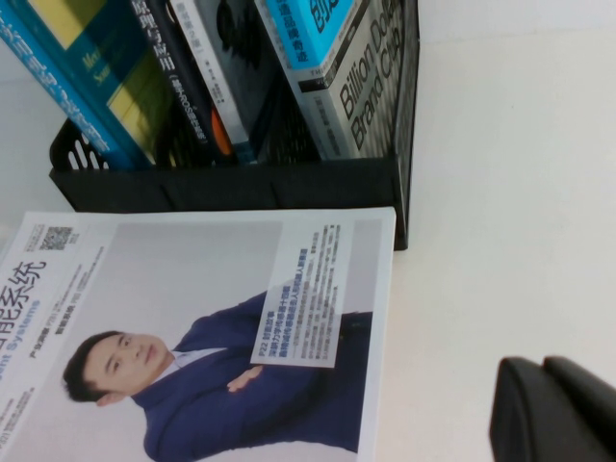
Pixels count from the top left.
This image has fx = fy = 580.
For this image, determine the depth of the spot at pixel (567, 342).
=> About 14.4 inches
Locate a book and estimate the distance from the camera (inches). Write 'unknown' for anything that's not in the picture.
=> (361, 81), 16.8 inches
